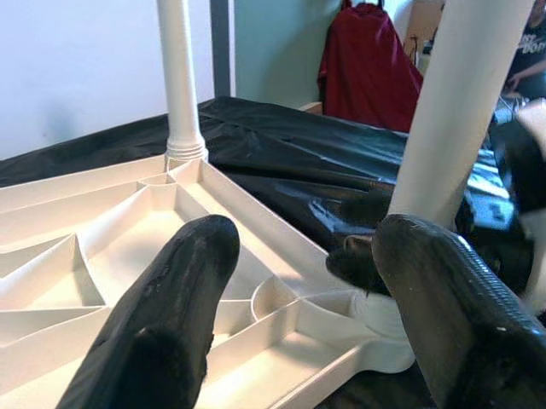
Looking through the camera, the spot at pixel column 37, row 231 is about 12.0 in away.
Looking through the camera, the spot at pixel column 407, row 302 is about 3.3 in away.
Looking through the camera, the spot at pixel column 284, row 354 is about 8.6 in away.
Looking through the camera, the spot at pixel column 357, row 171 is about 20.4 in away.
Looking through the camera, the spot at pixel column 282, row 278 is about 11.1 in away.
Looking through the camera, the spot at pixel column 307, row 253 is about 11.2 in away.
